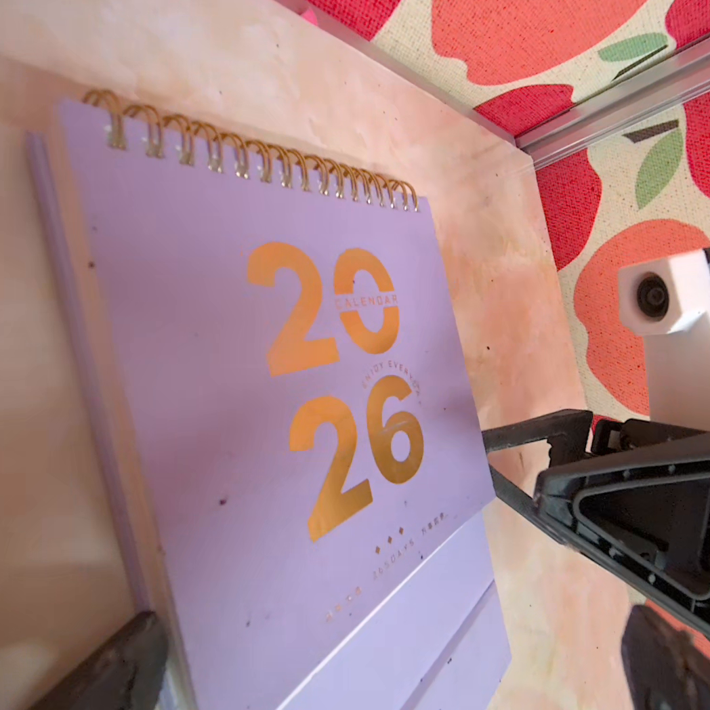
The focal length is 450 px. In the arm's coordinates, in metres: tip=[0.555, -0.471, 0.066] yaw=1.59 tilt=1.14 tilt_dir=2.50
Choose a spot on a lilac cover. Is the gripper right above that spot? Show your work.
Lilac cover: pixel (261, 585)
Spot straight below the gripper: (289, 616)
Gap right in the picture ≈ -0.009 m
Gap up in the picture ≈ 0.007 m
Picture right, in the arm's axes = (cos(yaw), sin(yaw)) = (cos(1.59), sin(1.59)) = (-0.019, 1.000)
Picture up, in the arm's axes = (-sin(yaw), cos(yaw)) = (-1.000, -0.019)
Move = gap right * picture right + gap up * picture up = -0.009 * (-0.019, 1.000) + 0.007 * (-1.000, -0.019) = (-0.007, -0.009) m
Goal = tip + move = (0.555, -0.471) + (-0.007, -0.009) = (0.548, -0.480) m
Distance to move = sqrt((-0.007)^2 + (-0.009)^2) = 0.011 m
Lined up (within 0.02 m)? 0.011 < 0.02, so yes
